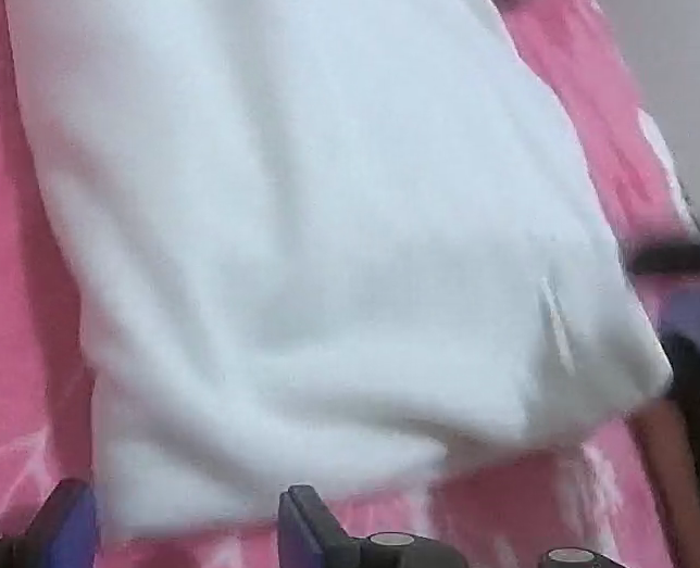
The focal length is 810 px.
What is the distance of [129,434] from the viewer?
160mm

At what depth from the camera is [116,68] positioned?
0.622 ft

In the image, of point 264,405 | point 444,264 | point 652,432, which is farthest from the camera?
point 652,432

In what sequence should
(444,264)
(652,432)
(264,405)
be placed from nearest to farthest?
(264,405) → (444,264) → (652,432)

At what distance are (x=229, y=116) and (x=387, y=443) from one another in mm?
92

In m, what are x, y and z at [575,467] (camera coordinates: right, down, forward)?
(0.103, 0.080, 0.350)

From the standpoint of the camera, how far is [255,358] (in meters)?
0.182

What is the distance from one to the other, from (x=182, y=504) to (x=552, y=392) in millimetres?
140

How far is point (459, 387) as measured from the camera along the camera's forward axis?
22.5cm

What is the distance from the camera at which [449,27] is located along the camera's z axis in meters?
0.316

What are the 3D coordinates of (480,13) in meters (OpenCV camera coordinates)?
(0.061, -0.119, 0.346)

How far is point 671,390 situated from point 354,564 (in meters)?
0.363

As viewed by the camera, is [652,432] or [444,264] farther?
[652,432]

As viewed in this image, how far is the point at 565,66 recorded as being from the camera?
64.3 cm

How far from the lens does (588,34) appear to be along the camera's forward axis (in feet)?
2.596

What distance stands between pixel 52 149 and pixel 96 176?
1.8 cm

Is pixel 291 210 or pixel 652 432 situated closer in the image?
pixel 291 210

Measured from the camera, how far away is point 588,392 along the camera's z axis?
0.269 metres

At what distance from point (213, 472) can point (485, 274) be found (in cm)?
11.9

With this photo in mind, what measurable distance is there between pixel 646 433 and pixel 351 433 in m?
0.290

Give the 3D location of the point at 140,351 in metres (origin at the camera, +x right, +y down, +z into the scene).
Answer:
(-0.043, 0.014, 0.162)

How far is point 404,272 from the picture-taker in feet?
0.746

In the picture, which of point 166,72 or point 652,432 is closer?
point 166,72
